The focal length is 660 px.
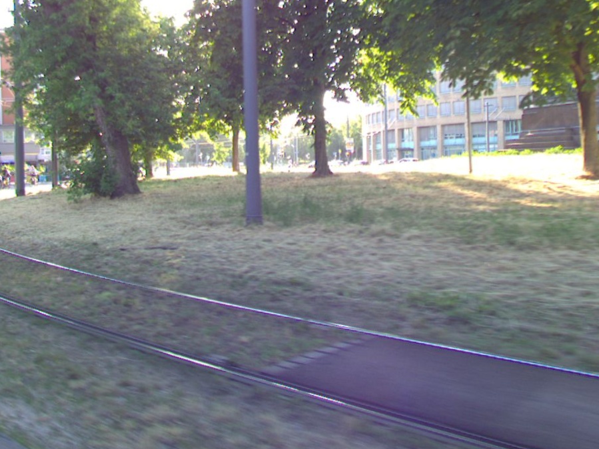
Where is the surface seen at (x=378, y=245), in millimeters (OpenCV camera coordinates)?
(1068, 265, 9061)

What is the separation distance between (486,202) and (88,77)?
468 inches

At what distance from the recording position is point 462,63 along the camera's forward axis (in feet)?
49.0

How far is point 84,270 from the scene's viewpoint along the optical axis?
9864 millimetres

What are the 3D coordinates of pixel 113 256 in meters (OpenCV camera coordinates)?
(-2.98, 0.50, 10.64)

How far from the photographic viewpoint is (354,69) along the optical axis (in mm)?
23087

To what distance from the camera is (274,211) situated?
14.1m

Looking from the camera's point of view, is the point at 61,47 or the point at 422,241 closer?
the point at 422,241

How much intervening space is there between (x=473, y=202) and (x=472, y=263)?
6.83m

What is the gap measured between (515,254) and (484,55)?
6.97m

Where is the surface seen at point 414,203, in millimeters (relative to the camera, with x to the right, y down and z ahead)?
(2588, -467, 15037)

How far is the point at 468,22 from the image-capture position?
14291 mm

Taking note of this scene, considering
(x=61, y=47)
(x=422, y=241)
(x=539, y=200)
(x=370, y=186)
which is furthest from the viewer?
(x=370, y=186)

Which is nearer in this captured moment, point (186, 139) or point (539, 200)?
point (539, 200)

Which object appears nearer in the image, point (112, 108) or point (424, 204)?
point (424, 204)

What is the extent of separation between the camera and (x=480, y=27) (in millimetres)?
16073

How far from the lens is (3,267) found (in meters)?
10.1

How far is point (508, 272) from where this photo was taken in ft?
23.5

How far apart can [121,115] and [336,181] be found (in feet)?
28.9

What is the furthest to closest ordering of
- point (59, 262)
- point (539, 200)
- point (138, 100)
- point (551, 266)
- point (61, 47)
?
1. point (138, 100)
2. point (61, 47)
3. point (539, 200)
4. point (59, 262)
5. point (551, 266)

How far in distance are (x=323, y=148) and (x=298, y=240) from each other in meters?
16.6

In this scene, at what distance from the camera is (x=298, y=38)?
2264 centimetres

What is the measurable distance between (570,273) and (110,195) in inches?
598
